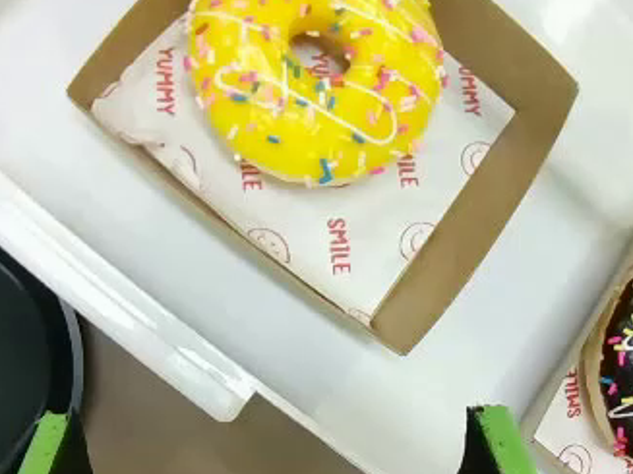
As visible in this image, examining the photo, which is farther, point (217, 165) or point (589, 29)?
point (589, 29)

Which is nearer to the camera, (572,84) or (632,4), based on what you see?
(572,84)

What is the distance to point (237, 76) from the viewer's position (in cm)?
21.9

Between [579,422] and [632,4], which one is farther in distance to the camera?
[632,4]

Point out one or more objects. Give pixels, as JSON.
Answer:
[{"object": "yellow donut", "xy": [316, 60]}]

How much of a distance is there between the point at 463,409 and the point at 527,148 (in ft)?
0.34

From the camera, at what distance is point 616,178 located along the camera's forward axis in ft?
0.96

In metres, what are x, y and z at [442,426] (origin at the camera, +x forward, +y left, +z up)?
(0.260, -0.048, -0.073)

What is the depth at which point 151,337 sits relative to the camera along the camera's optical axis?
220 mm

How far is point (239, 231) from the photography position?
0.24m

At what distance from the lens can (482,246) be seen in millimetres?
247

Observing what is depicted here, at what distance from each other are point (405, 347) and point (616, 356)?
83 mm

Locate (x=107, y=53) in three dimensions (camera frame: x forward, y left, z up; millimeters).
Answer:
(223, 71, 61)

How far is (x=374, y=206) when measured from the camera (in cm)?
26.3

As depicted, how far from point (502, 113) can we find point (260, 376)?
143 millimetres

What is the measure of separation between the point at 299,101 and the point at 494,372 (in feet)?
0.43

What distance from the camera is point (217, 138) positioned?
0.825ft

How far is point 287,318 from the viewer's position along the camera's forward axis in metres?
0.25
